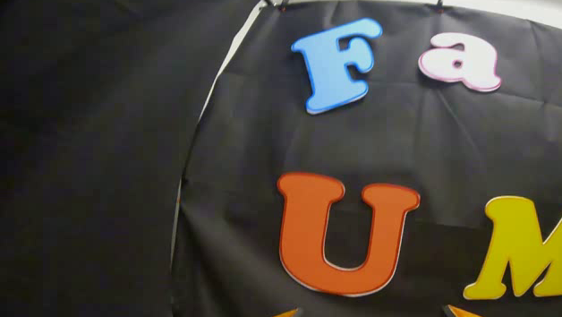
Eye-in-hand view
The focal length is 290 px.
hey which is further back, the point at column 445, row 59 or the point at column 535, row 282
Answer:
The point at column 445, row 59
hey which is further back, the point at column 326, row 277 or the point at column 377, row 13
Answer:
The point at column 377, row 13
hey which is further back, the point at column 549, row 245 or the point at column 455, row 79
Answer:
The point at column 455, row 79
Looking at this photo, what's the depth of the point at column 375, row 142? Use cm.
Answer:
About 59.4 centimetres
